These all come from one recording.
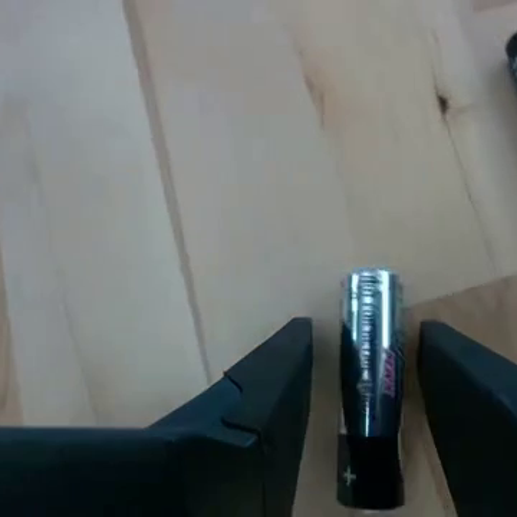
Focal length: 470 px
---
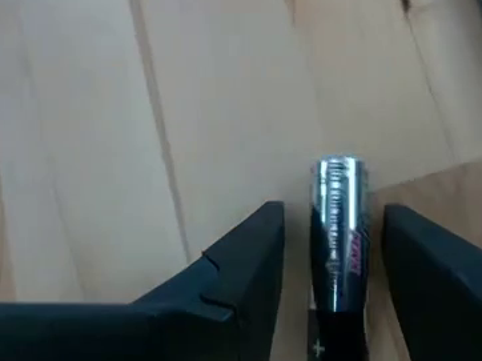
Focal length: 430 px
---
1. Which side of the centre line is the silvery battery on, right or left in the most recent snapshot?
Right
